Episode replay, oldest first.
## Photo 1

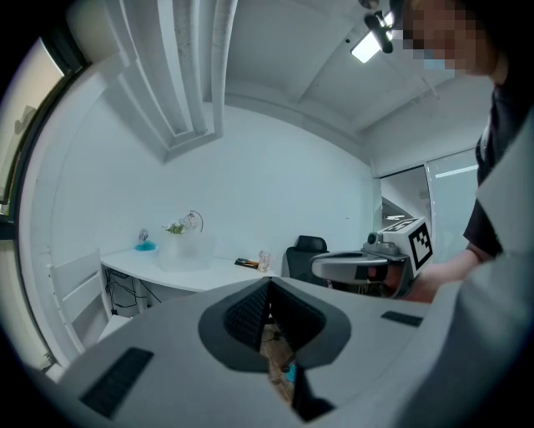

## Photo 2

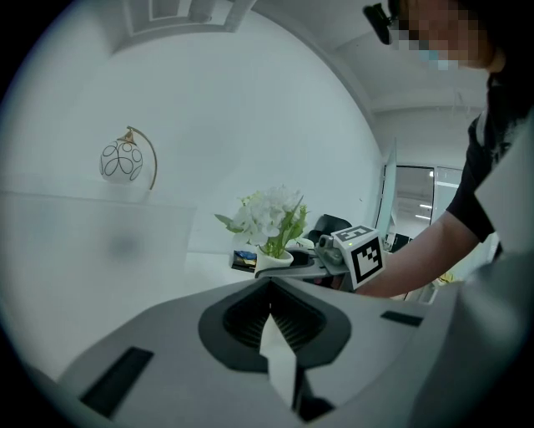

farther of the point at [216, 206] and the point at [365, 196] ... The point at [365, 196]
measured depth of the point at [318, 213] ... 0.87 meters
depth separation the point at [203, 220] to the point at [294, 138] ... 0.16 meters
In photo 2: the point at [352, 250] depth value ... 0.14 meters
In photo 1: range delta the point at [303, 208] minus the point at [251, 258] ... 0.20 meters
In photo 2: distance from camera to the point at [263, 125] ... 0.54 meters
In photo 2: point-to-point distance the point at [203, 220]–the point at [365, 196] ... 1.73 meters
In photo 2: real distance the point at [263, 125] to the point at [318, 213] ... 0.67 meters
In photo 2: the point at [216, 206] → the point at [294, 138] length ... 0.56 meters
